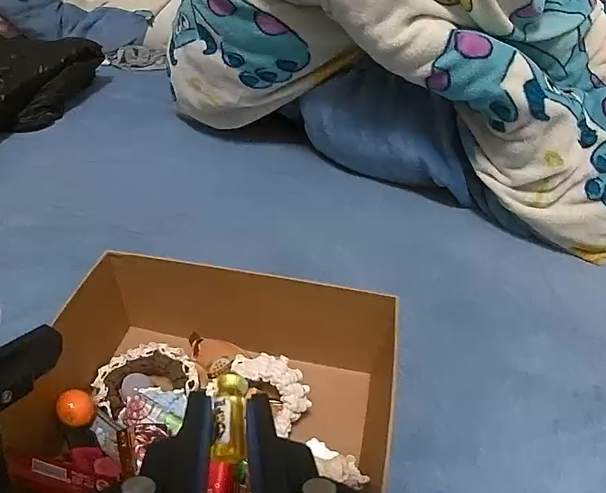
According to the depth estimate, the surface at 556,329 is 35.2 centimetres from the camera.
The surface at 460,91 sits 38.1 centimetres from the camera.
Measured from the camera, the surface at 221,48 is 47.0 centimetres away.
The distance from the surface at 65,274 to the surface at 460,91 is 42.1 centimetres.
